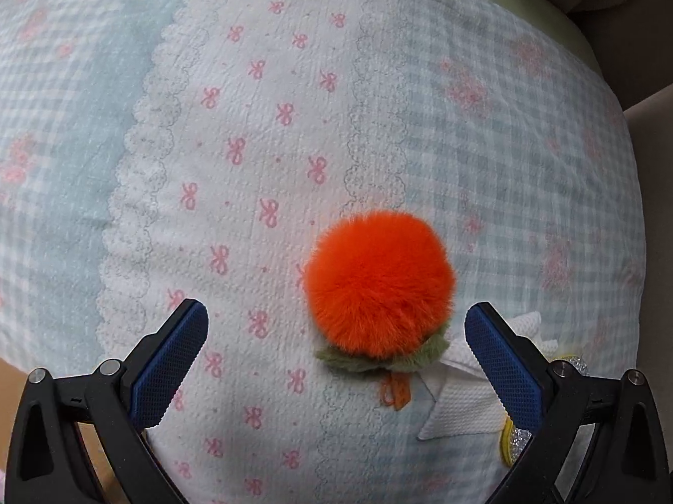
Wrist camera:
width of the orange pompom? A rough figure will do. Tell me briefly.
About 0.07 meters.

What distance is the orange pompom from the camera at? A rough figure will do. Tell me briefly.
Approximately 0.12 meters.

